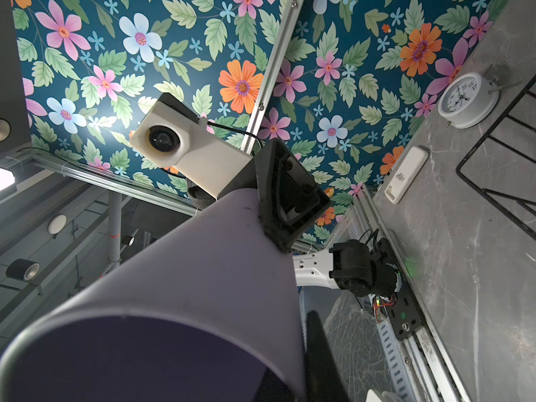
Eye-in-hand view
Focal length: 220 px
Set the gripper width for the white round clock @ <470, 96>: how wide is it in inches? Number only.
Answer: 3.6
Can you tell how far the white round clock @ <470, 96> is from the camera in inches? Number only.
Answer: 15.9
